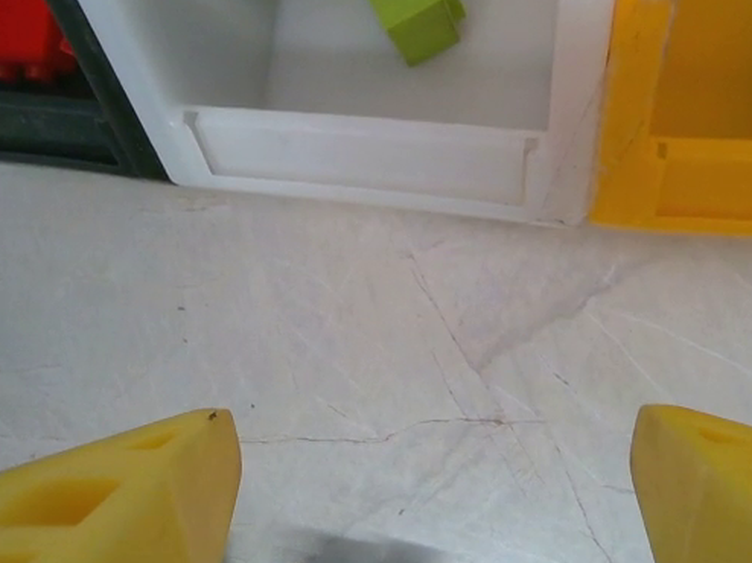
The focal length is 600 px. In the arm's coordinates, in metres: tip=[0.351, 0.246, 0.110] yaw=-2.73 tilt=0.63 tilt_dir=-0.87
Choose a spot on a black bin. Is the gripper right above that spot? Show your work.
Black bin: at (20, 120)
Spot straight below the gripper: (494, 367)
Gap right in the picture: about -0.140 m
Gap up in the picture: about 0.076 m
Picture right, in the arm's axes = (cos(yaw), sin(yaw)) = (cos(-2.73), sin(-2.73)) = (-0.916, -0.400)
Picture up, in the arm's axes = (-sin(yaw), cos(yaw)) = (0.400, -0.916)
Move = gap right * picture right + gap up * picture up = -0.140 * (-0.916, -0.400) + 0.076 * (0.400, -0.916) = (0.159, -0.014) m
Target = tip + move = (0.351, 0.246) + (0.159, -0.014) = (0.510, 0.232) m
Distance to move = sqrt(0.159^2 + (-0.014)^2) = 0.160 m
Lined up (within 0.02 m)? 0.160 >= 0.02, so no
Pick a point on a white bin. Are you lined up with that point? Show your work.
White bin: at (355, 143)
Spot straight below the gripper: (494, 367)
Gap right in the picture: about -0.030 m
Gap up in the picture: about 0.061 m
Picture right, in the arm's axes = (cos(yaw), sin(yaw)) = (cos(-2.73), sin(-2.73)) = (-0.916, -0.400)
Picture up, in the arm's axes = (-sin(yaw), cos(yaw)) = (0.400, -0.916)
Move = gap right * picture right + gap up * picture up = -0.030 * (-0.916, -0.400) + 0.061 * (0.400, -0.916) = (0.052, -0.044) m
Target = tip + move = (0.351, 0.246) + (0.052, -0.044) = (0.403, 0.202) m
Distance to move = sqrt(0.052^2 + (-0.044)^2) = 0.068 m
Lined up (within 0.02 m)? 0.068 >= 0.02, so no
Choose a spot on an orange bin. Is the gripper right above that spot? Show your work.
Orange bin: at (736, 174)
Spot straight below the gripper: (494, 367)
Gap right in the picture: about 0.059 m
Gap up in the picture: about 0.048 m
Picture right, in the arm's axes = (cos(yaw), sin(yaw)) = (cos(-2.73), sin(-2.73)) = (-0.916, -0.400)
Picture up, in the arm's axes = (-sin(yaw), cos(yaw)) = (0.400, -0.916)
Move = gap right * picture right + gap up * picture up = 0.059 * (-0.916, -0.400) + 0.048 * (0.400, -0.916) = (-0.035, -0.068) m
Target = tip + move = (0.351, 0.246) + (-0.035, -0.068) = (0.316, 0.178) m
Distance to move = sqrt((-0.035)^2 + (-0.068)^2) = 0.076 m
Lined up (within 0.02 m)? 0.076 >= 0.02, so no
